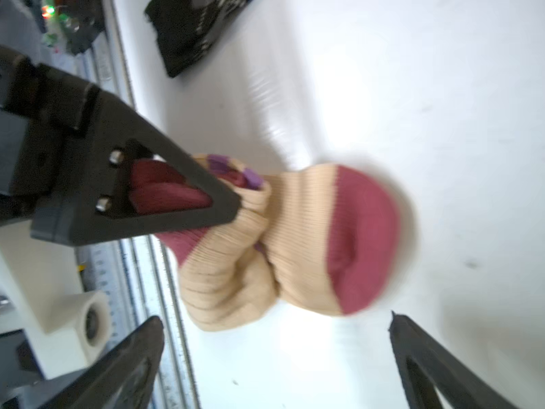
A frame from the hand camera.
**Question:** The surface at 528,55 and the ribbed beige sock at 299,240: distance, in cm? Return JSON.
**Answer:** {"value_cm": 12.8}

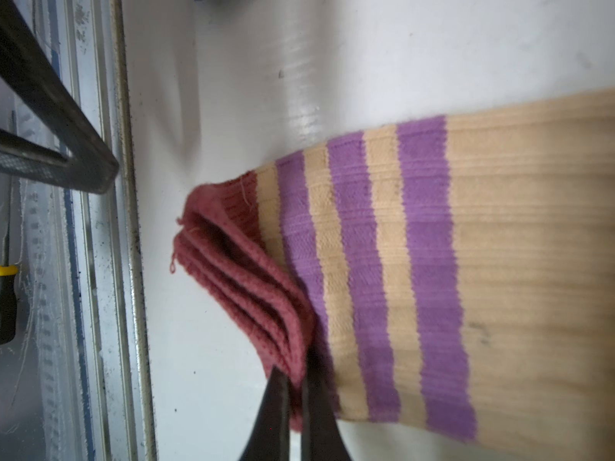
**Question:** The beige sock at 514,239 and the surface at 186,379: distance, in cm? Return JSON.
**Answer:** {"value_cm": 15.6}

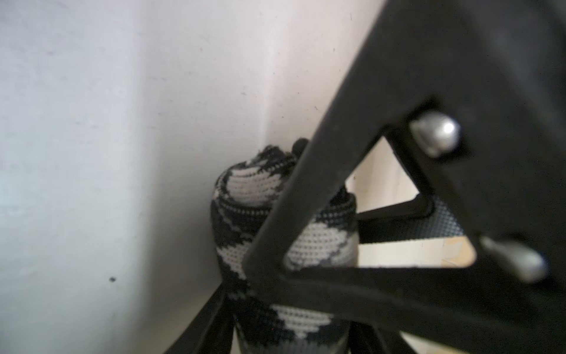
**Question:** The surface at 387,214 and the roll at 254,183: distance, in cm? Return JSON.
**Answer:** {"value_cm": 5.9}

